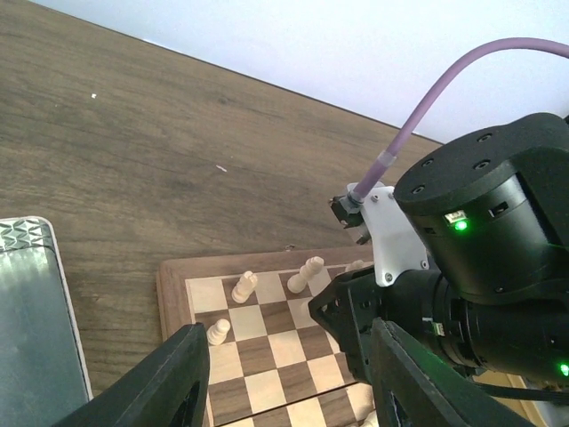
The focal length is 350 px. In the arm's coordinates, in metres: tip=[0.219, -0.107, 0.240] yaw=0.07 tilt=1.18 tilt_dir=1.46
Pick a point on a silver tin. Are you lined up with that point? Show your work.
Silver tin: at (30, 311)
Going straight down, the gripper lands: below the picture
Offset right in the picture ≈ -0.123 m
Offset up in the picture ≈ 0.083 m
Picture right, in the arm's axes = (cos(yaw), sin(yaw)) = (cos(0.07), sin(0.07)) = (0.998, 0.070)
Picture up, in the arm's axes = (-sin(yaw), cos(yaw)) = (-0.070, 0.998)
Move = offset right · picture right + offset up · picture up = -0.123 · (0.998, 0.070) + 0.083 · (-0.070, 0.998) = (-0.129, 0.074) m
Target = tip + move = (0.219, -0.107) + (-0.129, 0.074) = (0.090, -0.033) m
Distance to move = √((-0.129)² + 0.074²) = 0.149 m
Lined up (within 0.02 m)? 0.149 ≥ 0.02, so no
